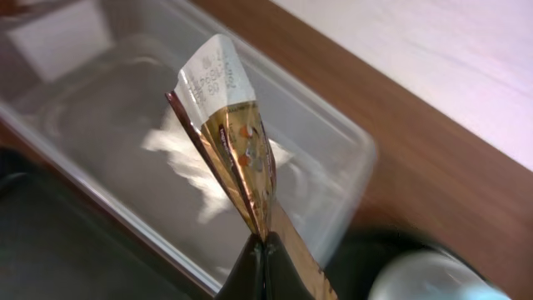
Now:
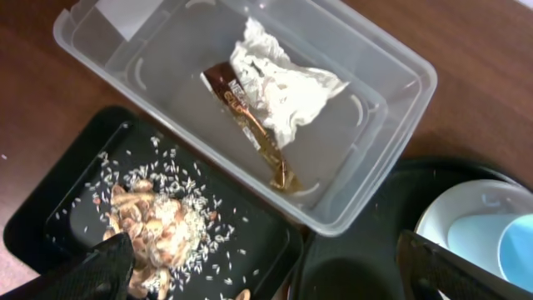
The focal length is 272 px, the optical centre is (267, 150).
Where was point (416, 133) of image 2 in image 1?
[362, 206]
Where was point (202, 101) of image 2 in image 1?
[128, 157]
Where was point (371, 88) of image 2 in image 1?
[312, 157]
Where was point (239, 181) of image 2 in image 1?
[158, 255]
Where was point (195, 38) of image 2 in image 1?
[132, 93]
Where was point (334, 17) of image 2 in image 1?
[276, 81]
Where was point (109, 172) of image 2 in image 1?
out of view
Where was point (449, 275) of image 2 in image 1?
on the gripper
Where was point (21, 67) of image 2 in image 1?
out of view
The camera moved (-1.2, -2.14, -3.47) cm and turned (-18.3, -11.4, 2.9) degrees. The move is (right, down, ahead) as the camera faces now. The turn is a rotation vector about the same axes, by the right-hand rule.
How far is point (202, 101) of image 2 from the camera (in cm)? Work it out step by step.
Same point in image 1: (128, 157)
Lens distortion: small
With the camera's turn undone = (128, 157) rotated by (18.3, 11.4, -2.9) degrees = (185, 76)
Parallax in y = 76 - 101 = -25 px
Pixels from centre = 76 - 150 = -74 px
Depth = (focal length * move down - pixels from centre * move ahead) / parallax = (272 * (-2.14) - (-74) * (-3.47)) / (-25) = (-582.08 - 256.78) / (-25) = -838.86 / (-25) = 33.6 cm
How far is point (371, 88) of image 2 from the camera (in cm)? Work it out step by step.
Same point in image 1: (312, 157)
Lens distortion: small
With the camera's turn undone = (312, 157) rotated by (18.3, 11.4, -2.9) degrees = (372, 61)
Parallax in y = 61 - 88 = -27 px
Pixels from centre = 61 - 150 = -89 px
Depth = (focal length * move down - pixels from centre * move ahead) / parallax = (272 * (-2.14) - (-89) * (-3.47)) / (-27) = (-582.08 - 308.83) / (-27) = -890.91 / (-27) = 33.0 cm
